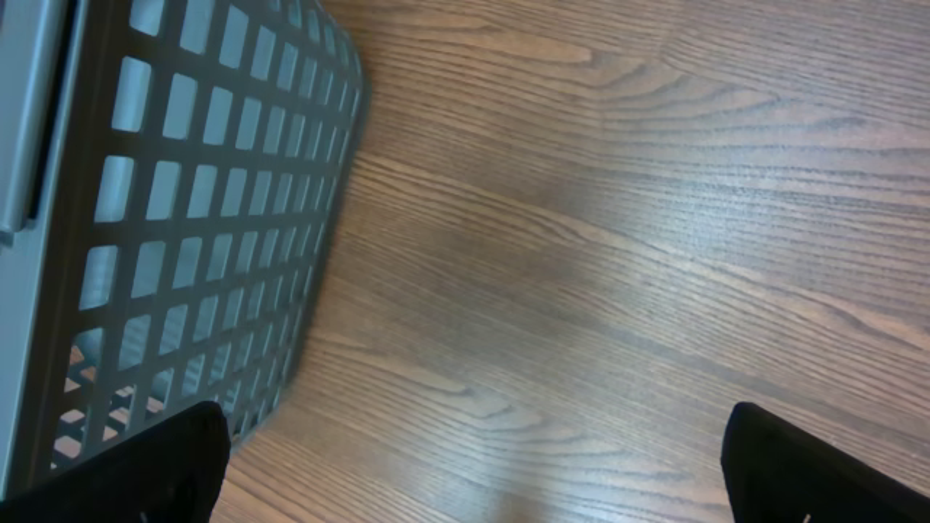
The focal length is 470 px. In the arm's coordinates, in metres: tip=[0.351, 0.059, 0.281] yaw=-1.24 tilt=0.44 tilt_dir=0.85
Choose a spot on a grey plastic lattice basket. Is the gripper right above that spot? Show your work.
Grey plastic lattice basket: at (195, 138)
Spot straight below the gripper: (547, 277)
Gap right in the picture: about -0.144 m
Gap up in the picture: about 0.078 m
Picture right, in the arm's axes = (cos(yaw), sin(yaw)) = (cos(-1.24), sin(-1.24)) = (0.325, -0.946)
Picture up, in the arm's axes = (-sin(yaw), cos(yaw)) = (0.946, 0.325)
Move = gap right * picture right + gap up * picture up = -0.144 * (0.325, -0.946) + 0.078 * (0.946, 0.325) = (0.027, 0.162) m
New position = tip + move = (0.351, 0.059) + (0.027, 0.162) = (0.378, 0.221) m
Distance to move = sqrt(0.027^2 + 0.162^2) = 0.164 m
Lined up (within 0.02 m)? 0.164 >= 0.02, so no
